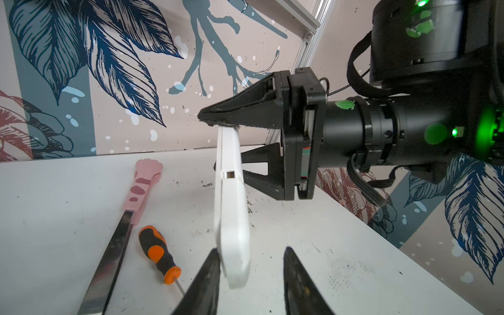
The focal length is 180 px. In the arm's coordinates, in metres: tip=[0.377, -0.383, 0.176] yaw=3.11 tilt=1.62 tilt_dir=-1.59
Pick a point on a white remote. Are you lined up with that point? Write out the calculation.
White remote: at (231, 218)
Spot straight below the gripper: below the image
Gap right in the image: about -0.015 m
Gap up in the image: about 0.004 m
Image right, in the arm's axes = (cos(yaw), sin(yaw)) = (cos(3.11), sin(3.11)) = (-1.000, 0.032)
Image up, in the arm's axes = (-sin(yaw), cos(yaw)) = (-0.032, -1.000)
Move = gap right * image right + gap up * image up = -0.015 * (-1.000, 0.032) + 0.004 * (-0.032, -1.000) = (0.015, -0.004) m
Goal = tip + move = (0.377, -0.383) + (0.015, -0.004) = (0.392, -0.387) m
Distance to move = sqrt(0.015^2 + (-0.004)^2) = 0.016 m
Lined up (within 0.02 m)? 0.016 < 0.02, so yes
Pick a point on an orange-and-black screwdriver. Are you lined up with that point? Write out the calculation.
Orange-and-black screwdriver: at (157, 251)
Spot straight below the gripper: below the image
Gap right in the image: about -0.076 m
Gap up in the image: about 0.093 m
Image right, in the arm's axes = (cos(yaw), sin(yaw)) = (cos(3.11), sin(3.11)) = (-1.000, 0.032)
Image up, in the arm's axes = (-sin(yaw), cos(yaw)) = (-0.032, -1.000)
Move = gap right * image right + gap up * image up = -0.076 * (-1.000, 0.032) + 0.093 * (-0.032, -1.000) = (0.073, -0.095) m
Goal = tip + move = (0.377, -0.383) + (0.073, -0.095) = (0.450, -0.478) m
Distance to move = sqrt(0.073^2 + (-0.095)^2) = 0.120 m
Lined up (within 0.02 m)? 0.120 >= 0.02, so no
